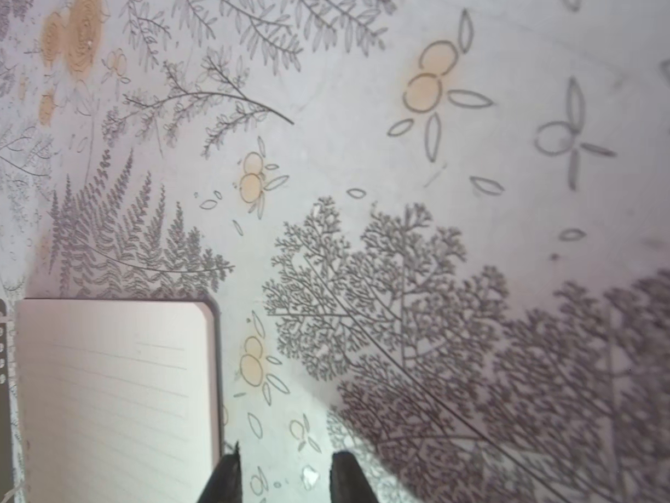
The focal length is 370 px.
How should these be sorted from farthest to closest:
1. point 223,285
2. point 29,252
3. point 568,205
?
point 29,252 > point 223,285 > point 568,205

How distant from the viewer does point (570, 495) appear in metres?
0.08

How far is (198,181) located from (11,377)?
0.750 feet

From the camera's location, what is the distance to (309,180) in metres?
0.12

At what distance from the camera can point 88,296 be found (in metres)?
0.18

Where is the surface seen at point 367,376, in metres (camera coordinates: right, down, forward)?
(0.008, 0.033, 0.106)

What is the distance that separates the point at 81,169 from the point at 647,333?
235 mm

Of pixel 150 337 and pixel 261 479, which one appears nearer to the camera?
pixel 261 479

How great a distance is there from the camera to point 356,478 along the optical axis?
0.271ft

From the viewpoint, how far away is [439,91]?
0.10m

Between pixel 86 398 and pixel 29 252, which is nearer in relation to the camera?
pixel 86 398

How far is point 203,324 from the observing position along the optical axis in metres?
0.14

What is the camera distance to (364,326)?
107 millimetres

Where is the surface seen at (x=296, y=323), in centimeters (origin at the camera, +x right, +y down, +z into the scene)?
(-1.3, 2.2, 11.8)

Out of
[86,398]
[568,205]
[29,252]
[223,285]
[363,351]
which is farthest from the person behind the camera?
[29,252]

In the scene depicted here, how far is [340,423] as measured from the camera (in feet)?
0.36

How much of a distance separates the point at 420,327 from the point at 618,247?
0.139 ft

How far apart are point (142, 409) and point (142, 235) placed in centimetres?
7.5

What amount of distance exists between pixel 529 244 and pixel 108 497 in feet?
0.70

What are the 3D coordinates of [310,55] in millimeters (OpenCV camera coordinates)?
(-9, -57, 118)

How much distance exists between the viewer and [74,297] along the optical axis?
19.1cm

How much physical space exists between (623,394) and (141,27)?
0.679ft
